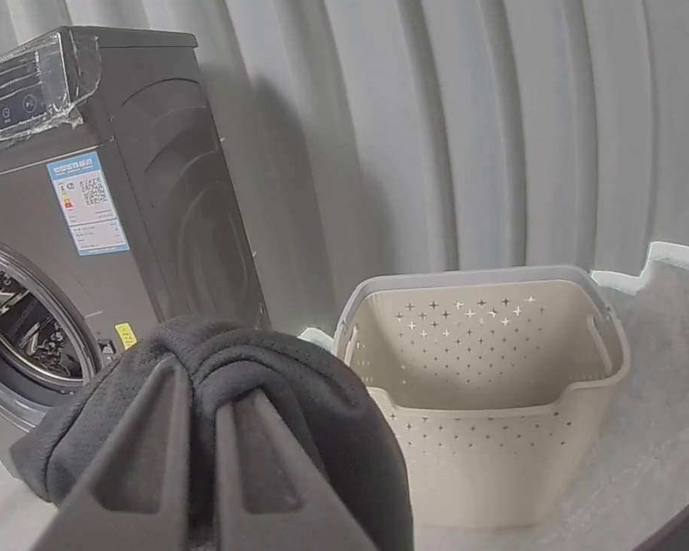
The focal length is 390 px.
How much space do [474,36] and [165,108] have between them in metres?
0.659

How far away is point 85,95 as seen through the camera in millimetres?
280

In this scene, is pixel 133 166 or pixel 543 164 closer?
pixel 133 166

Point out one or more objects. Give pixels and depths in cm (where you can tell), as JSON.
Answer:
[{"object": "basket", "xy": [478, 397], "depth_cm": 80.3}, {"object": "garment", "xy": [313, 436]}]

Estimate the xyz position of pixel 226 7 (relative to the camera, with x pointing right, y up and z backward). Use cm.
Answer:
(-23.0, 59.1, -71.3)

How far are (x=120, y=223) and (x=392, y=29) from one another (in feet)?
2.209

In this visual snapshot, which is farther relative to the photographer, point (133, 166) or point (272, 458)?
point (133, 166)

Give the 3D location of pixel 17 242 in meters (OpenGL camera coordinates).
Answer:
(-0.387, 0.017, -0.371)

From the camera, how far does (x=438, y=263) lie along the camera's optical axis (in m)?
1.018

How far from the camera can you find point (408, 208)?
0.961m

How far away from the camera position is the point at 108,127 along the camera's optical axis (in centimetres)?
31.8

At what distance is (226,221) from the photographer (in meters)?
0.654

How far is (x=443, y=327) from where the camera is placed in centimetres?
74.2

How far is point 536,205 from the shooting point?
3.206 ft

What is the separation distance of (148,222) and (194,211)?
139 mm

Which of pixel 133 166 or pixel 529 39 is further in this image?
pixel 529 39

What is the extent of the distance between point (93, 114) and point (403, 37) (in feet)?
2.155

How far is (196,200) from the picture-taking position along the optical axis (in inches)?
21.13
